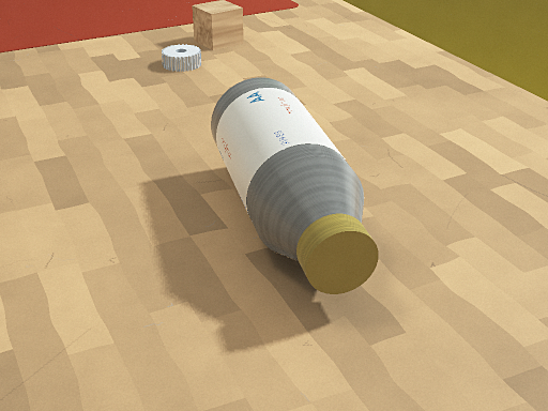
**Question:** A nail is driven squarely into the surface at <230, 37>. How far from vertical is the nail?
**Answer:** 90°

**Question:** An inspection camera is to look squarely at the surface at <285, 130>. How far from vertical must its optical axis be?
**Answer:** 7°

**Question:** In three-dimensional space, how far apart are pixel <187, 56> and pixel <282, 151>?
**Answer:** 24.0 cm

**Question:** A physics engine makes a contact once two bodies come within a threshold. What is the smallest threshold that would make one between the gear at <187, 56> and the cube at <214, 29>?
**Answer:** 2.4 cm

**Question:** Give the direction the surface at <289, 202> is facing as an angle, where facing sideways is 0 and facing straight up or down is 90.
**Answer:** 40°

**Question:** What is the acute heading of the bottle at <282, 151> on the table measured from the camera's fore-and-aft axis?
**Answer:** 16°

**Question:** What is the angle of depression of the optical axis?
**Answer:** 31°

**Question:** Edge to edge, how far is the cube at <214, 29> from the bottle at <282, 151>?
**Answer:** 19.2 cm

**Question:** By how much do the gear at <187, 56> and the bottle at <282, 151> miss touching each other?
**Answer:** 15.3 cm

